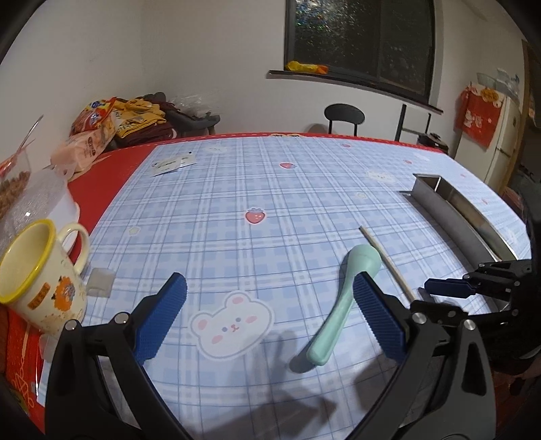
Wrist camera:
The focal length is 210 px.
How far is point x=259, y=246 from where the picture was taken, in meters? 0.220 m
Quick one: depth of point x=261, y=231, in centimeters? 23.9 cm
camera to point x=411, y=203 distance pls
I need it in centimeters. 30.0 cm
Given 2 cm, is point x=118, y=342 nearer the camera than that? No
